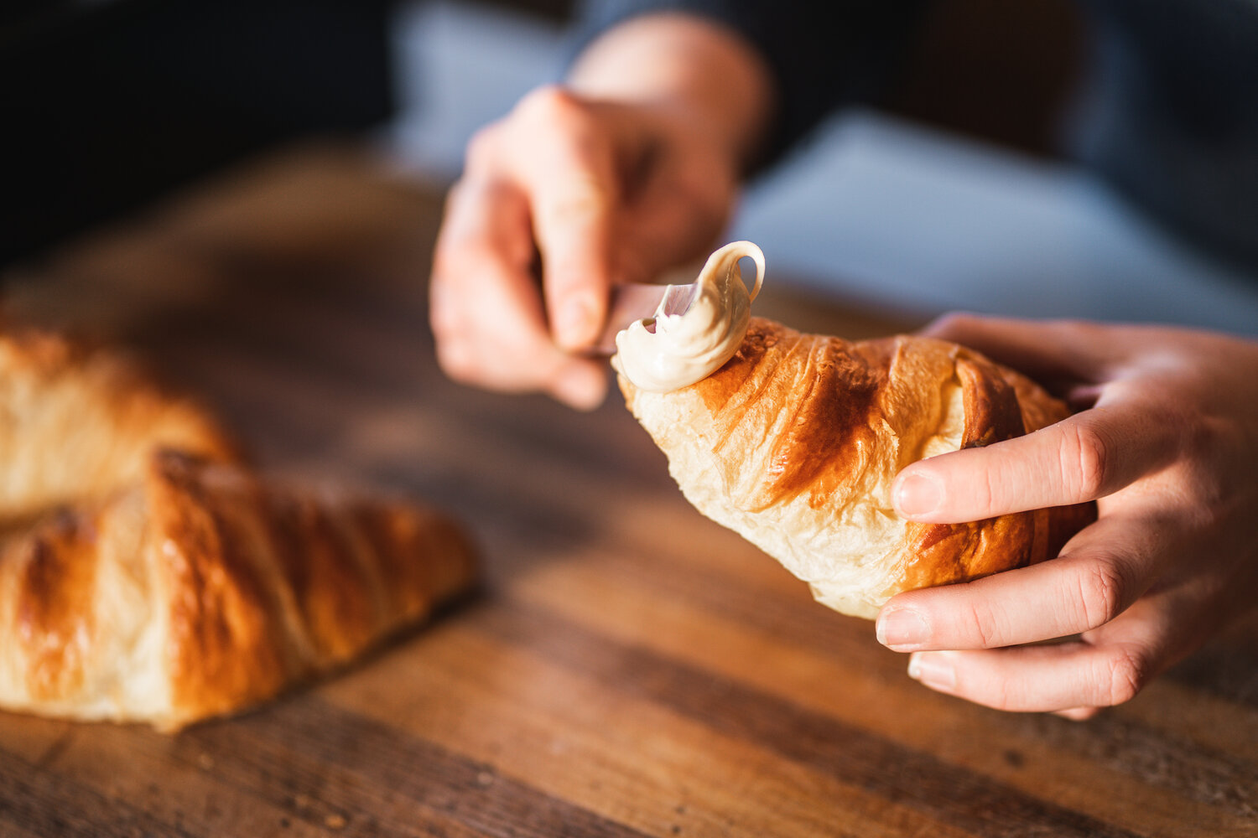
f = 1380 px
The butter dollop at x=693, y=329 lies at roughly 30.0 cm from the camera.
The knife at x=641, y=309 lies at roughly 37.5 cm from the camera.
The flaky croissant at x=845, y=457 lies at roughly 31.6 cm from the camera.
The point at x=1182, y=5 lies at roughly 51.3 cm from the camera.
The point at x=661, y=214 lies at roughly 47.9 cm from the camera.
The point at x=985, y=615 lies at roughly 31.0 cm from the camera.
